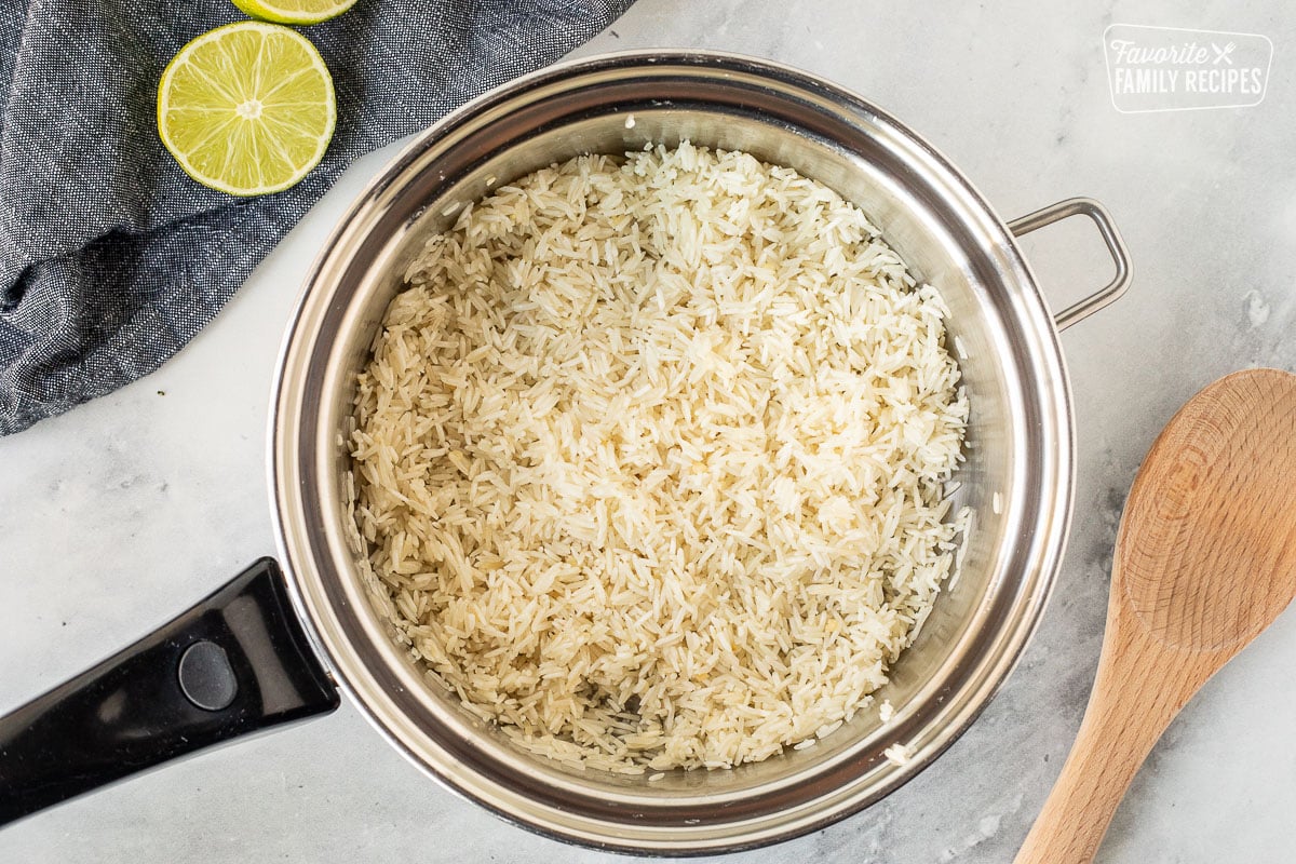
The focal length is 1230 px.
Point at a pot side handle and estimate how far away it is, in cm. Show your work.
Position in the image: (1107, 239)
Edges: (1058, 201), (1109, 304)
Span in the image = sqrt((1109 - 1058)^2 + (304 - 201)^2) = 115 px
Real span ≈ 3.1 cm
Depth = focal length * real span / span in the image = 1230 * 3.1 / 115 = 33.2 cm
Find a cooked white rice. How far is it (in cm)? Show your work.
Position in the image: (657, 460)
Edges: (605, 766), (709, 154)
Span in the image = sqrt((709 - 605)^2 + (766 - 154)^2) = 621 px
Real span ≈ 17.6 cm
Depth = focal length * real span / span in the image = 1230 * 17.6 / 621 = 34.9 cm
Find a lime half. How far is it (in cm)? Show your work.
Position in the image: (246, 108)
Edges: (158, 121), (333, 96)
Span in the image = sqrt((333 - 158)^2 + (121 - 96)^2) = 177 px
Real span ≈ 5.2 cm
Depth = focal length * real span / span in the image = 1230 * 5.2 / 177 = 36.1 cm
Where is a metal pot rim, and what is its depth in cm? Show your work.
Position in the image: (307, 543)
Edges: (274, 478), (1071, 478)
Span in the image = 1071 - 274 = 797 px
Real span ≈ 20.6 cm
Depth = focal length * real span / span in the image = 1230 * 20.6 / 797 = 31.8 cm
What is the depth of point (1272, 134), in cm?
40.4
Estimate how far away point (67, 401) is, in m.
0.37
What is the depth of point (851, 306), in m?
0.35
